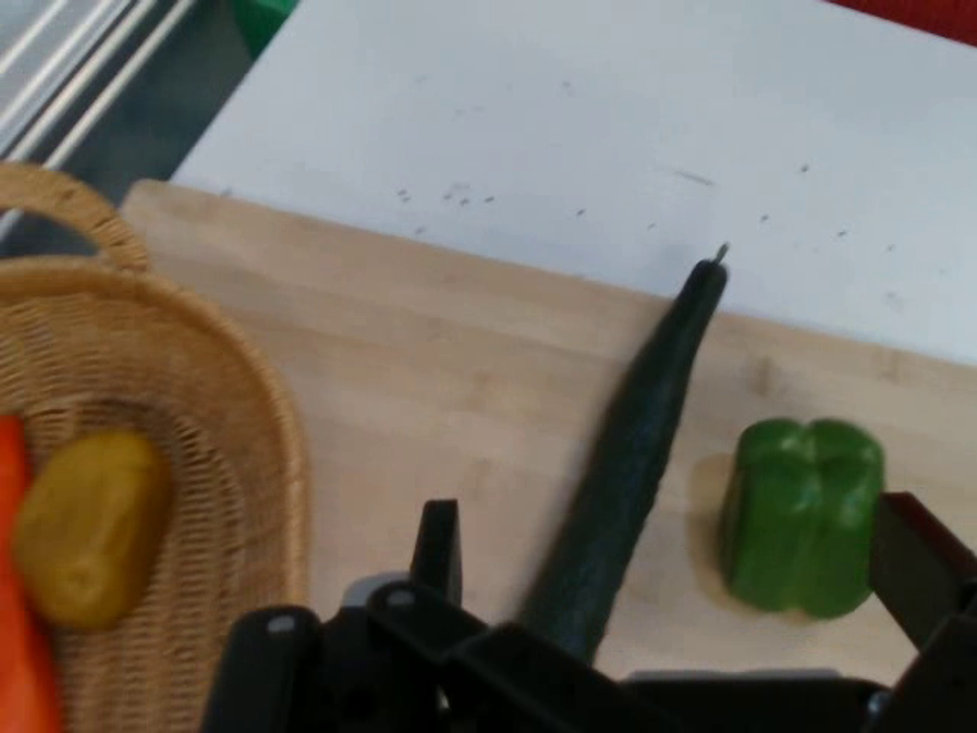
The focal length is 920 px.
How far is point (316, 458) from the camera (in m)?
0.481
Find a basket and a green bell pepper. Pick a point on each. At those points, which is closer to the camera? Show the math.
Basket: at (200, 397), depth ≈ 47.8 cm
Green bell pepper: at (800, 516), depth ≈ 38.5 cm
Comparison: 38.5 < 47.8
Answer: green bell pepper
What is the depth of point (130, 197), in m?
0.554
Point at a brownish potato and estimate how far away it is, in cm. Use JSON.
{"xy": [93, 529], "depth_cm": 41.1}
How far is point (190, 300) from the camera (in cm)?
43.0
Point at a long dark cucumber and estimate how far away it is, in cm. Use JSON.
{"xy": [635, 443], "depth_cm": 44.3}
